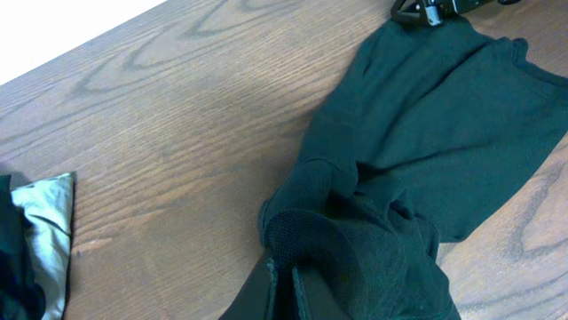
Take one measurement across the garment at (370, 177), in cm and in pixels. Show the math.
Physical size ≈ 19.7 cm
Edge pixels: (304, 139), (468, 234)
Size in the image = √((468 - 304)² + (234 - 139)²) = 190 px
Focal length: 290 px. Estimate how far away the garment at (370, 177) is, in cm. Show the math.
Distance = focal length · physical size / size in the image = 290 · 19.7 / 190 = 30.1 cm
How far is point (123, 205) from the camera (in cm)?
35.8
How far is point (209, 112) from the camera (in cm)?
38.9
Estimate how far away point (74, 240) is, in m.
0.351
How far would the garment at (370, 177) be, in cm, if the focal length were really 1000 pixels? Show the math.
Distance = focal length · physical size / size in the image = 1000 · 19.7 / 190 = 103.7 cm
